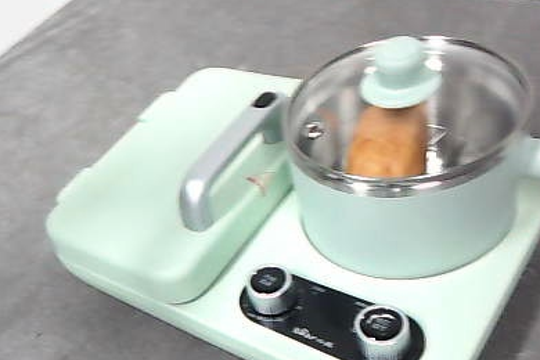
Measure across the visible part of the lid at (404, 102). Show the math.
Physical size ≈ 9.9 cm
Opposite edges: (391, 39), (424, 191)
Size in pixels = √((424 - 391)² + (191 - 39)²) = 156 px
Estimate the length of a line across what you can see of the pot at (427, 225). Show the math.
Physical size ≈ 15.5 cm
Opposite edges: (388, 40), (491, 247)
Size in pixels = √((491 - 388)² + (247 - 40)²) = 231 px
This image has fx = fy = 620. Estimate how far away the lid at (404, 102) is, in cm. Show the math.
Distance from the camera = focal length · physical size / size in pixels = 620 · 9.9 / 156 = 39.3 cm
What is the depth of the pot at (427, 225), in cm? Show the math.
Distance from the camera = focal length · physical size / size in pixels = 620 · 15.5 / 231 = 41.6 cm
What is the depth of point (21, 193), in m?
0.730
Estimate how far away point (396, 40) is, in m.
0.391
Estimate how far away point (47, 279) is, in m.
0.620
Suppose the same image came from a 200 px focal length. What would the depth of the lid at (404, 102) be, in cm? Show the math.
Distance from the camera = focal length · physical size / size in pixels = 200 · 9.9 / 156 = 12.7 cm
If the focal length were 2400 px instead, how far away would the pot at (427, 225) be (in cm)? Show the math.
Distance from the camera = focal length · physical size / size in pixels = 2400 · 15.5 / 231 = 161.0 cm
